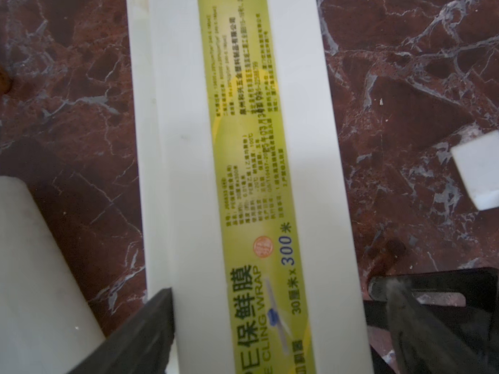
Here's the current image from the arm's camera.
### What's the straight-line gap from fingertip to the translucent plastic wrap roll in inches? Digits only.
5.4

